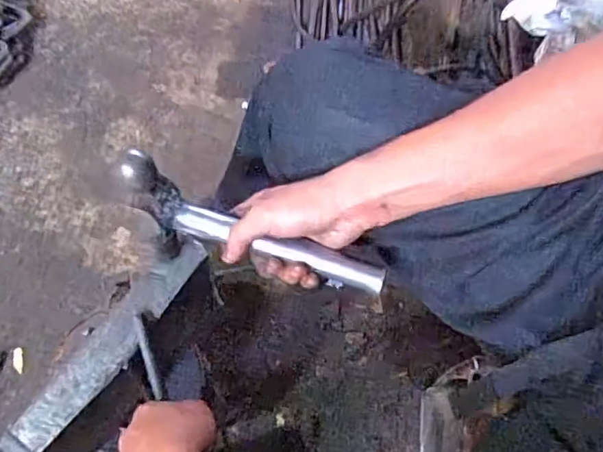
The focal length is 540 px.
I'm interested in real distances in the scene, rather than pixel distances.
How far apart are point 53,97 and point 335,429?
2.839 feet

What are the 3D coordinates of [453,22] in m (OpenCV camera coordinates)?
(0.299, -0.399, 1.069)

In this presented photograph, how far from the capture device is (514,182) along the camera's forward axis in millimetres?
398

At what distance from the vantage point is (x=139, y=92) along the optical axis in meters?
1.143

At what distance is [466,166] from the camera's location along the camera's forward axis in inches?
15.83

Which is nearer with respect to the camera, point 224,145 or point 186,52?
point 224,145

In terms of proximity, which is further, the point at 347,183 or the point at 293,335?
the point at 293,335

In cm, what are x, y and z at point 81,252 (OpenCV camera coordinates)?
(-38.9, 4.7, 96.4)

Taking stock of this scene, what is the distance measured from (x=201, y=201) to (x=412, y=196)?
25.98 inches

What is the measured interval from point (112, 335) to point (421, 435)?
528mm

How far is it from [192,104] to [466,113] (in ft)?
2.692

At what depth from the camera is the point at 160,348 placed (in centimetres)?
84.2

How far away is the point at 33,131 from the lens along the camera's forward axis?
108.5 centimetres

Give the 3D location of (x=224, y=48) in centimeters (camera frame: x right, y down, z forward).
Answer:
(-17.0, -39.2, 120.0)

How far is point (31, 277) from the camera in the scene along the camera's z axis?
94.5cm

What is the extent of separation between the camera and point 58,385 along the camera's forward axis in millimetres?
503

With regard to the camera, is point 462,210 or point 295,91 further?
point 295,91

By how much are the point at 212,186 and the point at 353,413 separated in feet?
1.570

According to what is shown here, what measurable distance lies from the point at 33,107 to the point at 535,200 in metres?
1.026

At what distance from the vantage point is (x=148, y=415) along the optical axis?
42.6 centimetres

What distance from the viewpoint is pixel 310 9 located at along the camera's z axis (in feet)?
4.141

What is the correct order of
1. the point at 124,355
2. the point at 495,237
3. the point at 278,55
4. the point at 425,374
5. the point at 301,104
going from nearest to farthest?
the point at 495,237 → the point at 124,355 → the point at 425,374 → the point at 301,104 → the point at 278,55

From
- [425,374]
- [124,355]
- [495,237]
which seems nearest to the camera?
[495,237]
